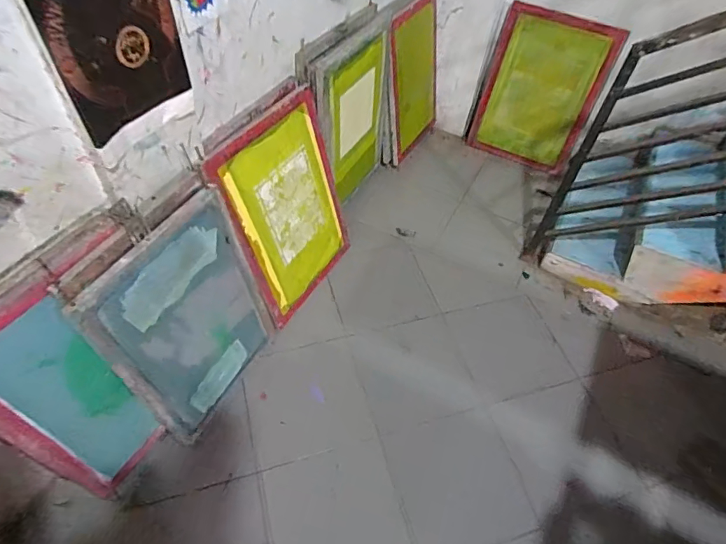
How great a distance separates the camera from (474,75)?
2683mm

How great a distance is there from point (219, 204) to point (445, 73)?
190.2 cm

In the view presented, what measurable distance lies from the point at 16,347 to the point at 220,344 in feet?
1.93

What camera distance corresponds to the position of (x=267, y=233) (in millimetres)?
1654

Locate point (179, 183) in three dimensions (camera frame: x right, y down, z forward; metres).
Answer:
(-0.502, -0.244, 1.276)

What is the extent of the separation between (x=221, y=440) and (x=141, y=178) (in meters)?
0.88

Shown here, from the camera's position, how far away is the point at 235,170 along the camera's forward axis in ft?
4.82

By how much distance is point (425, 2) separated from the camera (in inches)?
96.76

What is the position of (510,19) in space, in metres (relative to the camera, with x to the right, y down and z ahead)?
(0.802, -1.371, 2.482)

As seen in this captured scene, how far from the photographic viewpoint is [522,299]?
2090mm

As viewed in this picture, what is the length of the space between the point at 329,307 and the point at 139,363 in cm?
84.9

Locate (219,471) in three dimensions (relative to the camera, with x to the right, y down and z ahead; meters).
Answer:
(-0.469, 0.657, 1.522)

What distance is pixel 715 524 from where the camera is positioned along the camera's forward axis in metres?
1.53

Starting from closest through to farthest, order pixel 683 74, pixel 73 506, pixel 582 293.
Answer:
pixel 73 506 → pixel 683 74 → pixel 582 293

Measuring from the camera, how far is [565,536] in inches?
56.07

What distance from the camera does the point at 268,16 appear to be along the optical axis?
1458mm

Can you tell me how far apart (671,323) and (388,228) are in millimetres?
1373

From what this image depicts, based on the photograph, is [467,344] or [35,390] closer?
[35,390]

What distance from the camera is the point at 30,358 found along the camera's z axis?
104.6 centimetres

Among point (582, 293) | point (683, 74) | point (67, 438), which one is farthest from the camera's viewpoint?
point (582, 293)

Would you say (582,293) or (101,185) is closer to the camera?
(101,185)

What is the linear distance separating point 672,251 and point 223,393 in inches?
72.40
